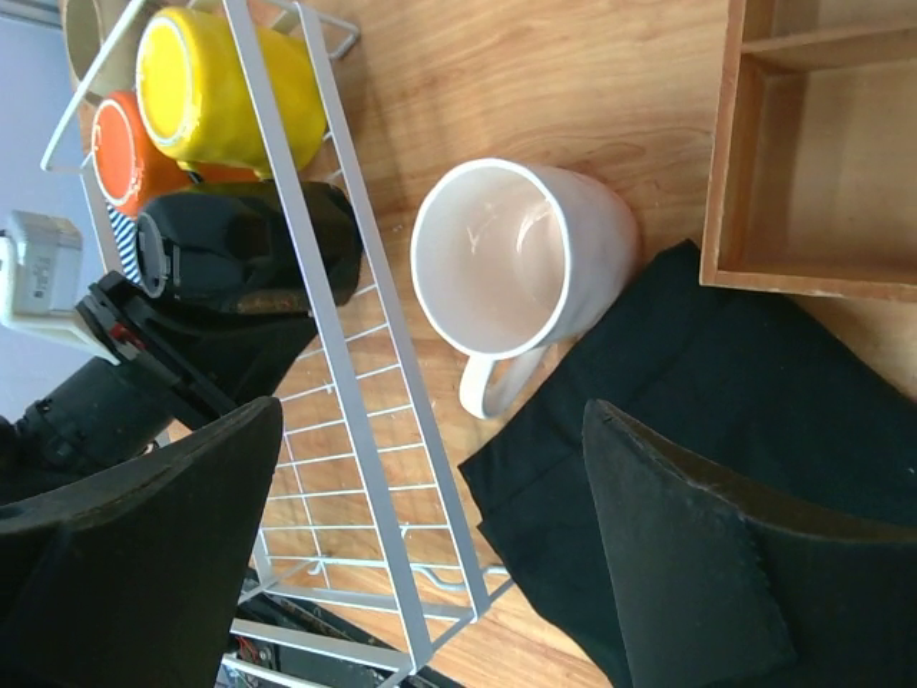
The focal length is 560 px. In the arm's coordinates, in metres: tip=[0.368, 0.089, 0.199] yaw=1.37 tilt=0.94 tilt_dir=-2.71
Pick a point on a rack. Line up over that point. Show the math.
Rack: pixel (363, 215)
Spot straight below the gripper: (640, 343)
Gap right in the image ≈ -0.170 m
Gap up in the image ≈ 0.064 m
Image right, in the arm's axes = (cos(yaw), sin(yaw)) = (cos(1.37), sin(1.37)) = (0.199, 0.980)
Image up, in the arm's axes = (-sin(yaw), cos(yaw)) = (-0.980, 0.199)
Move = gap right × image right + gap up × image up = -0.170 × (0.199, 0.980) + 0.064 × (-0.980, 0.199) = (-0.097, -0.154) m
Target = tip + move = (0.368, 0.089) + (-0.097, -0.154) = (0.271, -0.065) m
Distance to move = √((-0.097)² + (-0.154)²) = 0.182 m
Lined up already (within 0.02 m)? 0.182 ≥ 0.02, so no
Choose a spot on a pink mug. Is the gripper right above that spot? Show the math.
Pink mug: pixel (509, 258)
Spot straight below the gripper: (640, 343)
Gap right in the image ≈ -0.086 m
Gap up in the image ≈ 0.039 m
Image right, in the arm's axes = (cos(yaw), sin(yaw)) = (cos(1.37), sin(1.37)) = (0.199, 0.980)
Image up, in the arm's axes = (-sin(yaw), cos(yaw)) = (-0.980, 0.199)
Move = gap right × image right + gap up × image up = -0.086 × (0.199, 0.980) + 0.039 × (-0.980, 0.199) = (-0.055, -0.077) m
Target = tip + move = (0.368, 0.089) + (-0.055, -0.077) = (0.313, 0.012) m
Distance to move = √((-0.055)² + (-0.077)²) = 0.095 m
Lined up (within 0.02 m)? 0.095 ≥ 0.02, so no
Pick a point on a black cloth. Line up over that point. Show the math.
Black cloth: pixel (745, 402)
Spot straight below the gripper: (640, 343)
Gap right in the image ≈ 0.048 m
Gap up in the image ≈ -0.020 m
Image right, in the arm's axes = (cos(yaw), sin(yaw)) = (cos(1.37), sin(1.37)) = (0.199, 0.980)
Image up, in the arm's axes = (-sin(yaw), cos(yaw)) = (-0.980, 0.199)
Move = gap right × image right + gap up × image up = 0.048 × (0.199, 0.980) + (-0.020) × (-0.980, 0.199) = (0.029, 0.043) m
Target = tip + move = (0.368, 0.089) + (0.029, 0.043) = (0.397, 0.132) m
Distance to move = √(0.029² + 0.043²) = 0.052 m
Lined up already (within 0.02 m)? 0.052 ≥ 0.02, so no
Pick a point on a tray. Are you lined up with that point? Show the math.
Tray: pixel (731, 144)
Spot straight below the gripper: (640, 343)
Gap right in the image ≈ 0.038 m
Gap up in the image ≈ 0.084 m
Image right, in the arm's axes = (cos(yaw), sin(yaw)) = (cos(1.37), sin(1.37)) = (0.199, 0.980)
Image up, in the arm's axes = (-sin(yaw), cos(yaw)) = (-0.980, 0.199)
Move = gap right × image right + gap up × image up = 0.038 × (0.199, 0.980) + 0.084 × (-0.980, 0.199) = (-0.075, 0.054) m
Target = tip + move = (0.368, 0.089) + (-0.075, 0.054) = (0.293, 0.143) m
Distance to move = √((-0.075)² + 0.054²) = 0.092 m
Lined up (within 0.02 m)? 0.092 ≥ 0.02, so no
